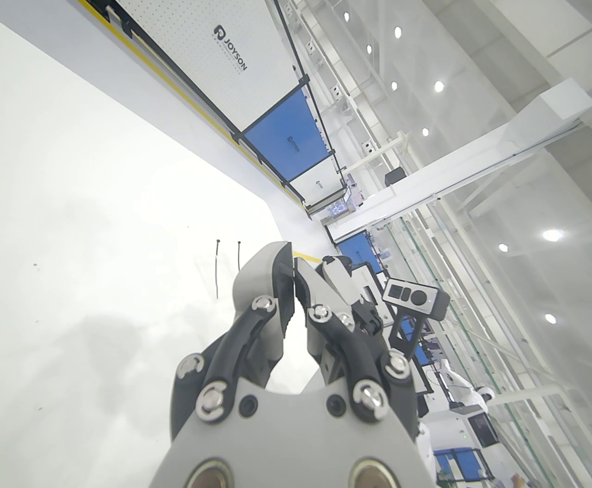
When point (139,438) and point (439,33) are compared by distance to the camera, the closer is point (139,438).
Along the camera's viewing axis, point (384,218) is 2.811 m out.
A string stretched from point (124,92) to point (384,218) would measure 2.749 m.
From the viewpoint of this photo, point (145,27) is 1.270 m away.
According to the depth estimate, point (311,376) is 0.509 m from the camera.
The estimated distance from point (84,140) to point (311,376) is 0.588 m.
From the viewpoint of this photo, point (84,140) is 0.258 m away.
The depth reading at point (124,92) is 1.088 m.
